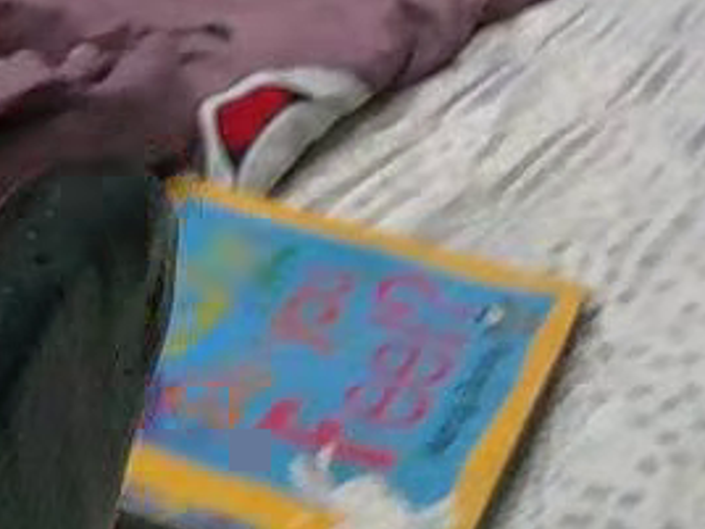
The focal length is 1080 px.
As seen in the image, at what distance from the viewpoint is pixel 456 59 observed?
2.052ft

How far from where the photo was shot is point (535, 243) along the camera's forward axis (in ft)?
1.452

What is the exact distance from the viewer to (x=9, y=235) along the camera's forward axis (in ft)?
0.269

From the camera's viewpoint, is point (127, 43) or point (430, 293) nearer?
point (430, 293)

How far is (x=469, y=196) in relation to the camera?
47.9 centimetres

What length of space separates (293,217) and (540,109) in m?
0.182

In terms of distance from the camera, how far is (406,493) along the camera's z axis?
310 millimetres

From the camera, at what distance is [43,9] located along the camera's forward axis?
1.653 ft

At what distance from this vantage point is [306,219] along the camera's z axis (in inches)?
17.38

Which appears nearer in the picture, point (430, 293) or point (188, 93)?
point (430, 293)

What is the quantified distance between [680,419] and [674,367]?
0.093ft

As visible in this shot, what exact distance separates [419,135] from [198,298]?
187 mm

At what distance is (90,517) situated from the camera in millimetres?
86

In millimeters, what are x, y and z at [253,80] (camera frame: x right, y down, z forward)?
(-48, -89, 514)

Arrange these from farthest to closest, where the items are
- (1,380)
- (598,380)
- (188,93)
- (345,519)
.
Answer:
(188,93) > (598,380) > (345,519) > (1,380)

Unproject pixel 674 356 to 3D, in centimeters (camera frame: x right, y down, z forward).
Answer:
(11.3, 3.2, 37.1)

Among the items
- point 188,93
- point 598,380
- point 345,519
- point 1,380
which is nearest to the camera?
point 1,380

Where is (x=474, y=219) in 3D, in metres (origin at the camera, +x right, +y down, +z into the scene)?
(0.053, -0.020, 0.463)

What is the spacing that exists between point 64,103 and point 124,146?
1.28 inches

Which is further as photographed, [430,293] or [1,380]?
[430,293]

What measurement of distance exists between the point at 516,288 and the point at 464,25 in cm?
27.7

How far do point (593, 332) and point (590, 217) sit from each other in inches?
3.35

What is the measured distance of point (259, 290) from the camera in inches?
15.57
